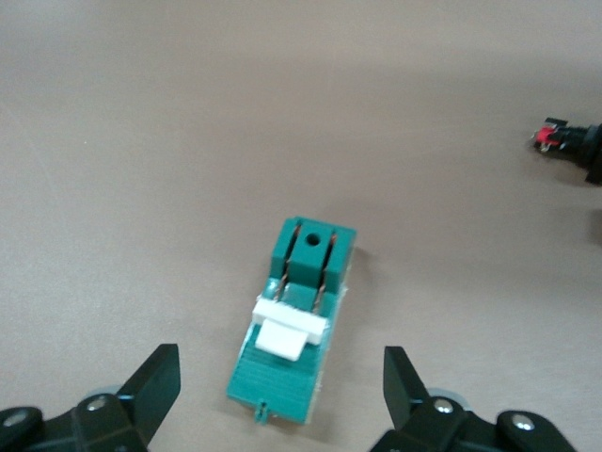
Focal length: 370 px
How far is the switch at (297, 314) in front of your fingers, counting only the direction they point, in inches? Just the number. 1.1
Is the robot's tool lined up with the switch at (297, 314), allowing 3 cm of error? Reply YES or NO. YES.
